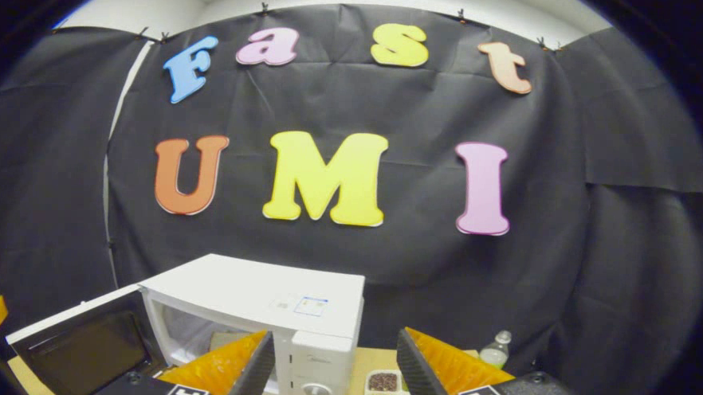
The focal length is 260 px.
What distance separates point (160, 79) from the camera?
810mm

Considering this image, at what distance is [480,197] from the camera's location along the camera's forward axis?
708 mm

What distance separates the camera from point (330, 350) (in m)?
0.267

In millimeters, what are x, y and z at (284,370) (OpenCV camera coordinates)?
(-100, 301, 299)

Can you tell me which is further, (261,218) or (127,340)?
(261,218)

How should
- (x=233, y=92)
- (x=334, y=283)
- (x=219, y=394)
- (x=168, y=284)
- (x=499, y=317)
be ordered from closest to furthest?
(x=219, y=394)
(x=168, y=284)
(x=334, y=283)
(x=499, y=317)
(x=233, y=92)

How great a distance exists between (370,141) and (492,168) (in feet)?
1.286

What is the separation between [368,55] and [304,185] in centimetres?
57.7

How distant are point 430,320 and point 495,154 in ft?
2.074

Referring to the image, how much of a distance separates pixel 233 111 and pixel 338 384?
91.2 cm

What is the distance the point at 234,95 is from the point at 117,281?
1139 millimetres

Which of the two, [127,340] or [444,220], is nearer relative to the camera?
[127,340]

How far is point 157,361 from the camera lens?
299 millimetres

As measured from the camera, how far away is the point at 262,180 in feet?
2.502

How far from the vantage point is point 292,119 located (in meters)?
0.770

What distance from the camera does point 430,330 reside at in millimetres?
696

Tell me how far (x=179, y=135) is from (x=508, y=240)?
1.219m

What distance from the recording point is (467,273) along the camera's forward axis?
698mm

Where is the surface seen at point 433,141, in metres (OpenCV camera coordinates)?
(0.253, -0.202, 0.745)

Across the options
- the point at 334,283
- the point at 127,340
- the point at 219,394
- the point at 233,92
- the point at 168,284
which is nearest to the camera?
the point at 219,394

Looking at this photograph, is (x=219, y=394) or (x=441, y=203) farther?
(x=441, y=203)

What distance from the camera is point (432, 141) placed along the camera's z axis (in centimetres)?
74.6

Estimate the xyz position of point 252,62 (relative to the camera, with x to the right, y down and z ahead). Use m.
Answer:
(-0.341, -0.587, 0.773)
